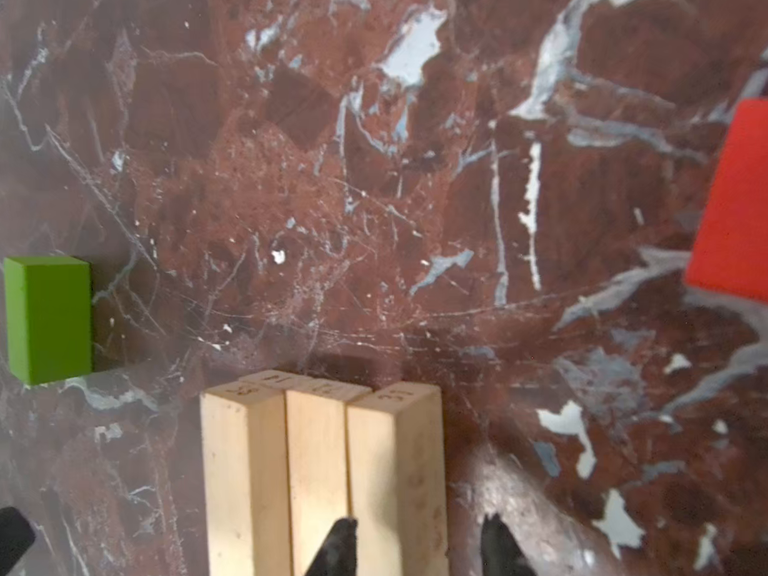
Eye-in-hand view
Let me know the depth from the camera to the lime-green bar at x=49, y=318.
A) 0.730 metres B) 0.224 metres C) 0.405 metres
B) 0.224 metres
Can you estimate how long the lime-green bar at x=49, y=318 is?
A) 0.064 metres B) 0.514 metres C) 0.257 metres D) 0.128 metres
A) 0.064 metres
